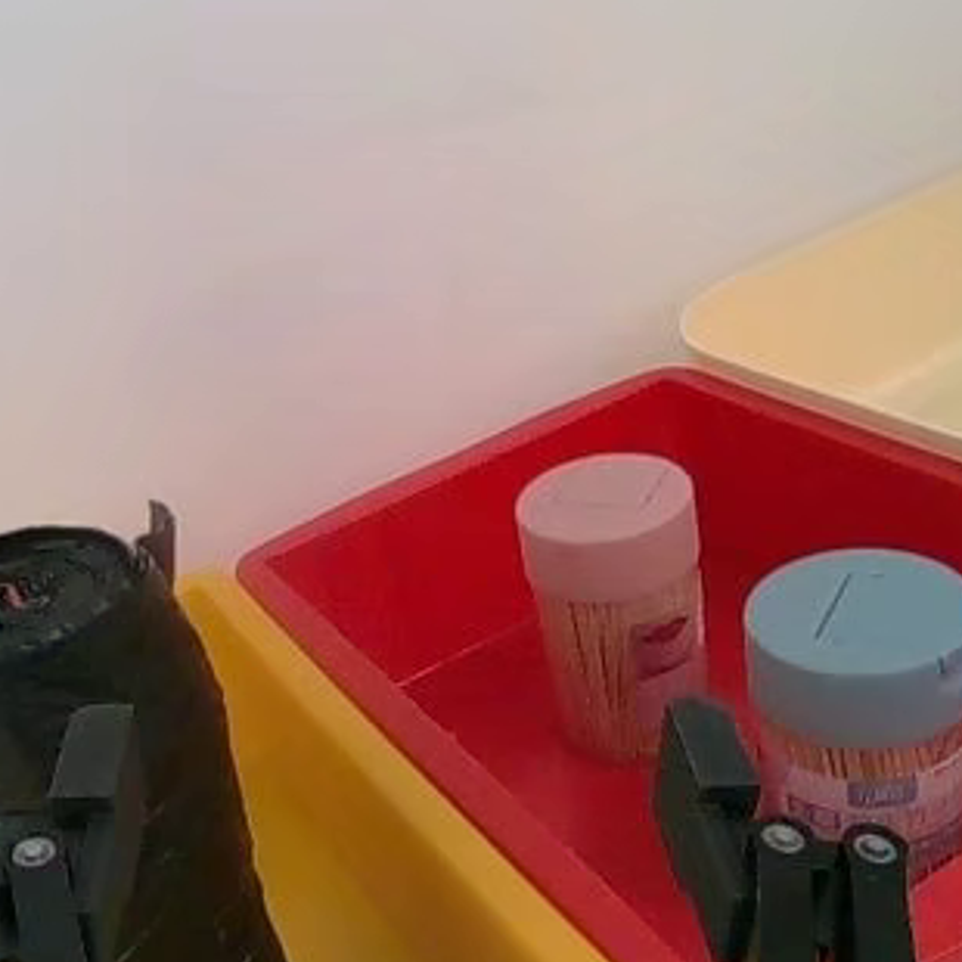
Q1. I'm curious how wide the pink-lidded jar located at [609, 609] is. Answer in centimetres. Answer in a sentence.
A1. Side to side, the width of the pink-lidded jar located at [609, 609] is about 4.7cm.

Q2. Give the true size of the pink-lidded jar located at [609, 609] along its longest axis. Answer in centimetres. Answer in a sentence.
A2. Judging from the image, the pink-lidded jar located at [609, 609] is about 9.0cm long.

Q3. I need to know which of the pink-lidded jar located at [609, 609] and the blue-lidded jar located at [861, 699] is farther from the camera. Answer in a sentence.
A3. From the camera's viewpoint, the farther of the pink-lidded jar located at [609, 609] and the blue-lidded jar located at [861, 699] is the pink-lidded jar.

